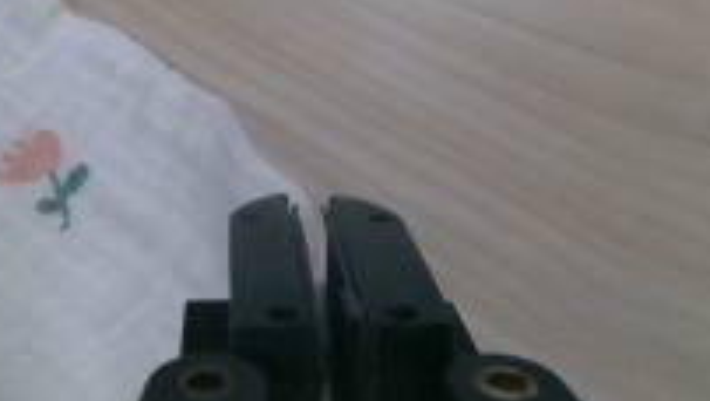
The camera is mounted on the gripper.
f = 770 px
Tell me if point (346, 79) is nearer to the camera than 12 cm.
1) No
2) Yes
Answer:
1
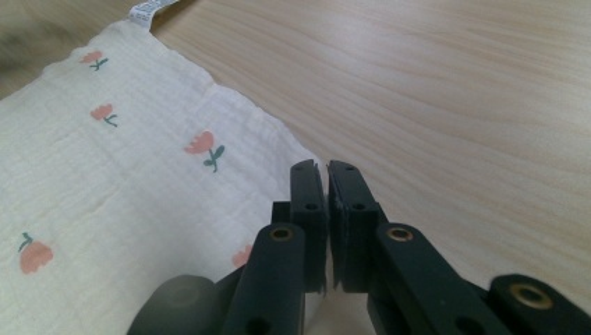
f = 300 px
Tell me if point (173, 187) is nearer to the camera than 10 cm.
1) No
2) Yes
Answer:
1
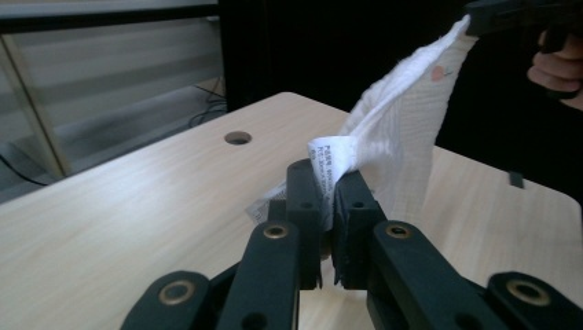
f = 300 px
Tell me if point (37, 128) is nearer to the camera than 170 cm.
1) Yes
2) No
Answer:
1
